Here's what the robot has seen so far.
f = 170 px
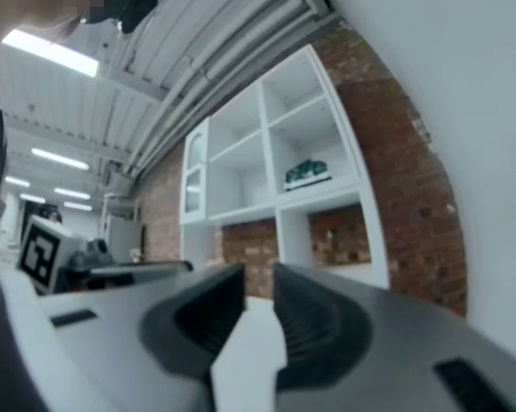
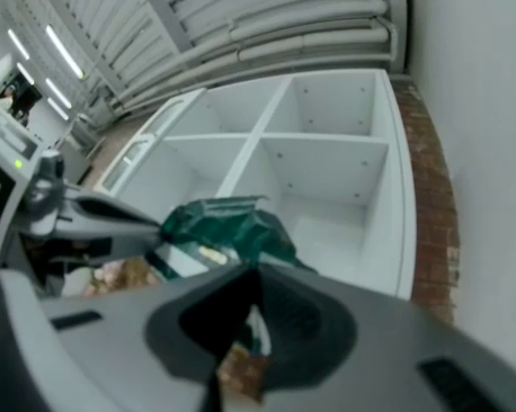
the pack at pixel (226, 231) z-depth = 14 centimetres
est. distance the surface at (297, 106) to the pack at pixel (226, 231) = 56 centimetres
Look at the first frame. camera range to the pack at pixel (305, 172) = 53 centimetres
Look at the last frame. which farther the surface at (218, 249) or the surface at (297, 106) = the surface at (297, 106)
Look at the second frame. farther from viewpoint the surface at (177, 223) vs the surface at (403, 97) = the surface at (403, 97)
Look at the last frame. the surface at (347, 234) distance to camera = 42 centimetres
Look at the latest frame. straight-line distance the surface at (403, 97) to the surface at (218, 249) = 117 centimetres
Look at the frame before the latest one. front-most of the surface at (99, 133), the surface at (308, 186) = the surface at (308, 186)
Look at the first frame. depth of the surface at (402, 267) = 53 centimetres
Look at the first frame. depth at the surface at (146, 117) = 202 centimetres
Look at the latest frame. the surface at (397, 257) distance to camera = 17 centimetres
